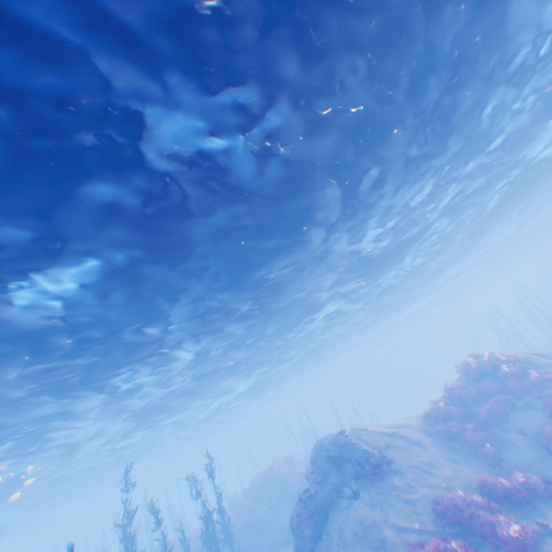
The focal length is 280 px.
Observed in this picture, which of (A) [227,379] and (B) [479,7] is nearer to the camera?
(B) [479,7]

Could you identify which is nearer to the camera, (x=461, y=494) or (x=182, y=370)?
(x=461, y=494)

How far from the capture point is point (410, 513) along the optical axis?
10.7 metres

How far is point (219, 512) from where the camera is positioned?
16.9 m

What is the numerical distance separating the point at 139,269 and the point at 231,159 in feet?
17.2

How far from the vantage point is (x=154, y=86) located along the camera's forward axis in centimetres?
598

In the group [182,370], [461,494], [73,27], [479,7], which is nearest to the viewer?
[73,27]

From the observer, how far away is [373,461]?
12.7m

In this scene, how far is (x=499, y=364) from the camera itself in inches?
628

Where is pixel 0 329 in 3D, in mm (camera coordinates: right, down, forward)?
(-9345, 1828, 9359)

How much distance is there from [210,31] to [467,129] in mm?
12144

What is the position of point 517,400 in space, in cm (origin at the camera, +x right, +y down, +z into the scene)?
(1215, 628, 1391)

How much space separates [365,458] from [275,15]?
16.0 m

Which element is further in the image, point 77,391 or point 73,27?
point 77,391

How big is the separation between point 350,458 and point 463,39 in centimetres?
1785

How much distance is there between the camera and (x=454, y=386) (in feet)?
54.0

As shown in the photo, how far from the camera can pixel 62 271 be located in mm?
8633

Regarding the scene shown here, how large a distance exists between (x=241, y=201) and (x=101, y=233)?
4440 mm

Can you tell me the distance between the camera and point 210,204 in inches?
362

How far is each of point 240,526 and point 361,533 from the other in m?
16.8

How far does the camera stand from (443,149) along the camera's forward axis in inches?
503

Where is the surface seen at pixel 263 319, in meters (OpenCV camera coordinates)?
(-0.87, 3.02, 19.16)

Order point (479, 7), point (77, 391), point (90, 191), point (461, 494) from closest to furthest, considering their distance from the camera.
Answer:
point (90, 191), point (479, 7), point (461, 494), point (77, 391)
